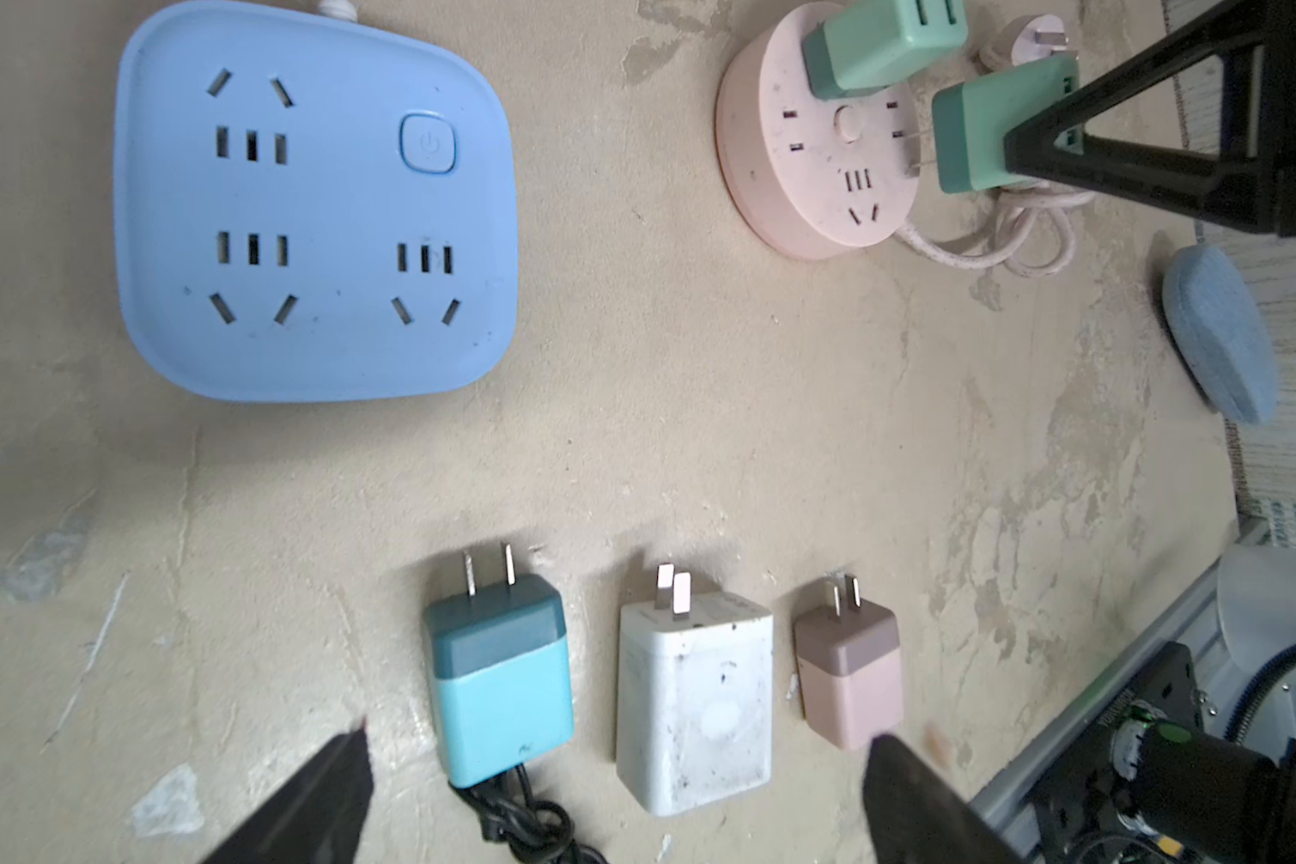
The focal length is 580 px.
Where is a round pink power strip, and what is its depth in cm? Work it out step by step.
Location: (820, 170)
Endpoints: (741, 52), (892, 231)
Apparent size = sqrt((892 - 741)^2 + (231 - 52)^2) = 234 px
Physical size ≈ 10.3 cm
Depth = focal length * physical size / apparent size = 580 * 10.3 / 234 = 25.5 cm
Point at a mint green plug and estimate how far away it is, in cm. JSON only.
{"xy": [901, 27], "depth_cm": 22.2}
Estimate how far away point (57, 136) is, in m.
0.144
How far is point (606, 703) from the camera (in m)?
0.218
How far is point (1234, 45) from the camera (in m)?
0.173
